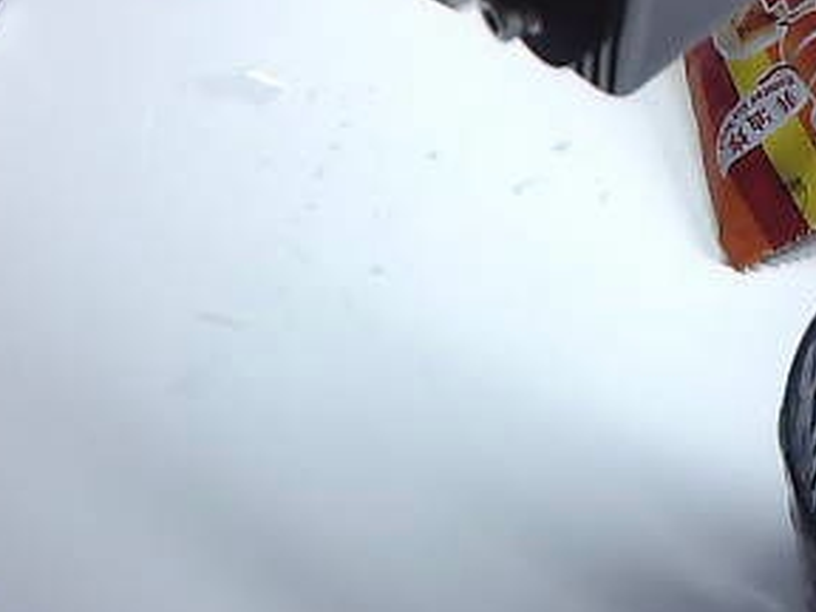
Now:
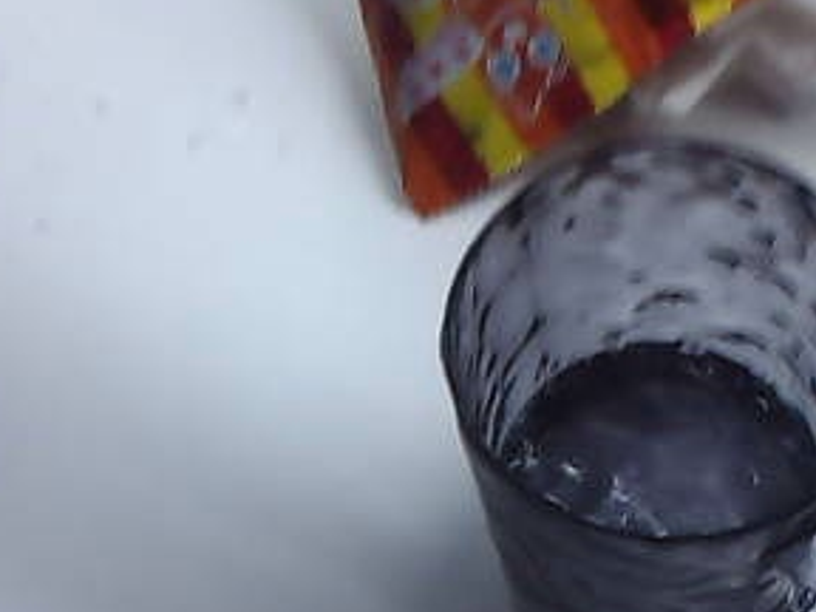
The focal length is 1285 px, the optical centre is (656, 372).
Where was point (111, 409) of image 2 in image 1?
[433, 454]
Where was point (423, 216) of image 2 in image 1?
[737, 265]
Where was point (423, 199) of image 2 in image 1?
[738, 248]
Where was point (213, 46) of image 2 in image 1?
[538, 96]
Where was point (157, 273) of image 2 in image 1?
[478, 320]
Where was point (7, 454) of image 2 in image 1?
[336, 493]
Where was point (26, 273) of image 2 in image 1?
[359, 317]
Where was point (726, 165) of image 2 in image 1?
out of view
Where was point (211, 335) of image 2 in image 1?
[527, 384]
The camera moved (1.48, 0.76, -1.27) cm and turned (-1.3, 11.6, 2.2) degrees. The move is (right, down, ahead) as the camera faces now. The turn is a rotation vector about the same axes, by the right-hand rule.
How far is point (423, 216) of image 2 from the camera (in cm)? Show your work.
Match in image 1: (737, 265)
Lens distortion: small
With the camera's turn undone = (737, 265) rotated by (1.3, -11.6, -2.2) degrees = (471, 236)
Parallax in x = 471 − 423 = 48 px
Pixels from centre = 471 − 656 = -185 px
Depth = (focal length × move right − pixels from centre × move ahead) / parallax = (1285 × 1.48 − (-185) × (-1.27)) / 48 = (1901.8 − 234.95) / 48 = 1666.85 / 48 = 34.7 cm
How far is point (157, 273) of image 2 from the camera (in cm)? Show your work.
Match in image 1: (478, 320)
Lens distortion: small
With the camera's turn undone = (478, 320) rotated by (1.3, -11.6, -2.2) degrees = (198, 300)
Parallax in x = 198 − 157 = 41 px
Pixels from centre = 198 − 656 = -458 px
Depth = (focal length × move right − pixels from centre × move ahead) / parallax = (1285 × 1.48 − (-458) × (-1.27)) / 41 = (1901.8 − 581.66) / 41 = 1320.14 / 41 = 32.2 cm
